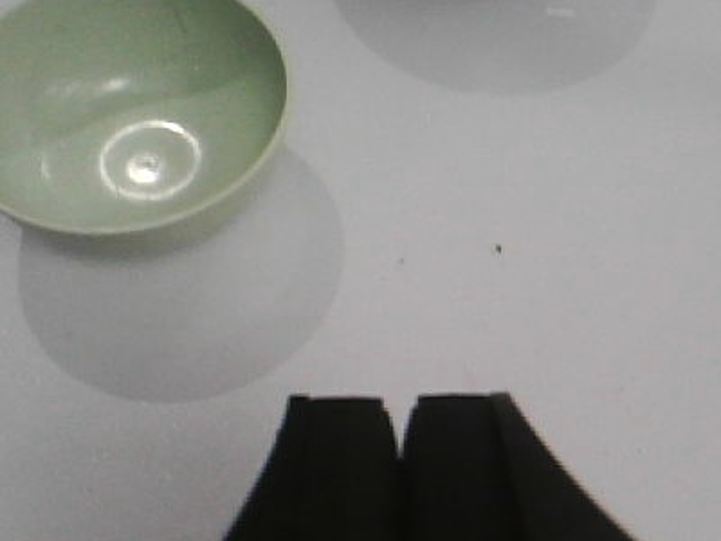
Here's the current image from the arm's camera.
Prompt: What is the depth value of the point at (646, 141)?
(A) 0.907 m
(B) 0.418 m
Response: (B) 0.418 m

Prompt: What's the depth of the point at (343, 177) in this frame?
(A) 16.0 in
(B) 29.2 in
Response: (A) 16.0 in

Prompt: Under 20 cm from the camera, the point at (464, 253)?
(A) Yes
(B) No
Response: (B) No

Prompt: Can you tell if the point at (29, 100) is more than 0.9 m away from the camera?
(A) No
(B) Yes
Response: (A) No

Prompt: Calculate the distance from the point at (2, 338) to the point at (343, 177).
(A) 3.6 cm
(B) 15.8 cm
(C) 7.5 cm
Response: (B) 15.8 cm

